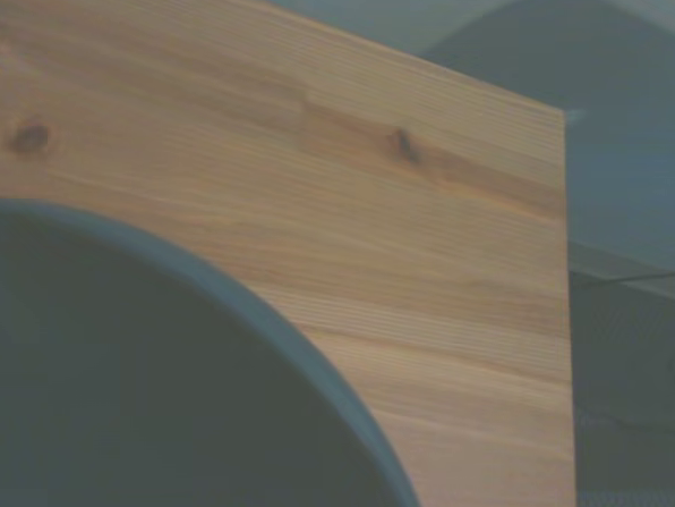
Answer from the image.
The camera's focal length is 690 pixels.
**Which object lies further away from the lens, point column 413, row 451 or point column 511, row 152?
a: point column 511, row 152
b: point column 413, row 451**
a

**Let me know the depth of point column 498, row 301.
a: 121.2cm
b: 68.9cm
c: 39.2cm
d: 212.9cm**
c

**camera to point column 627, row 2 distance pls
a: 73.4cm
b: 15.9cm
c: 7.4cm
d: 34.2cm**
a

